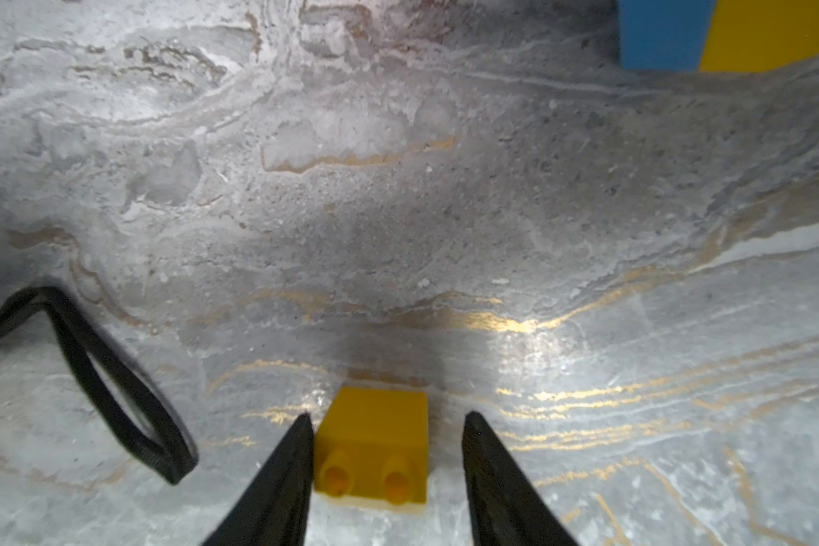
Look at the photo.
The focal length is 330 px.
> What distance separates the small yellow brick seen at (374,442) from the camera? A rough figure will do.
9 centimeters
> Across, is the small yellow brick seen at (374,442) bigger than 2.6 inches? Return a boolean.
False
